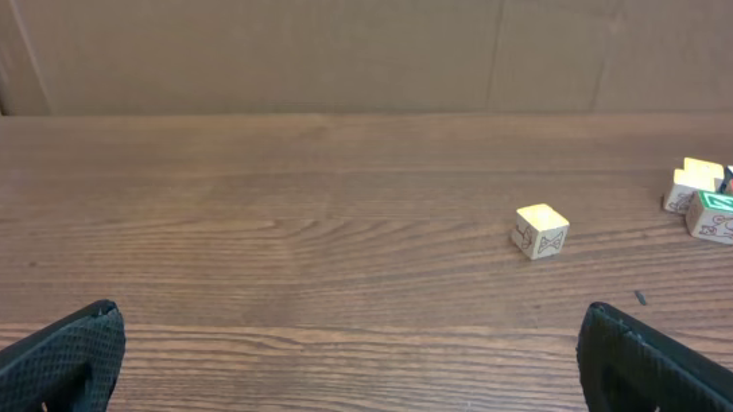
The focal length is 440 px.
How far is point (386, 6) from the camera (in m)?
0.556
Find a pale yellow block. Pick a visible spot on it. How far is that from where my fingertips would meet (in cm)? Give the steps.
Where the fingertips would meet: at (341, 326), depth: about 9.5 cm
Pale yellow block: at (689, 182), depth: about 38.8 cm
Ahead = object depth - fingertip depth = 38.8 - 9.5 = 29.3 cm
Right of the fingertips: about 30.8 cm
Down from the fingertips: about -2.4 cm
Total distance = sqrt(ahead^2 + right^2 + down^2) = sqrt(29.3^2 + 30.8^2 + (-2.4)^2) = 42.6 cm
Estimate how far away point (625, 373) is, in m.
0.073
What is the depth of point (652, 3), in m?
0.538
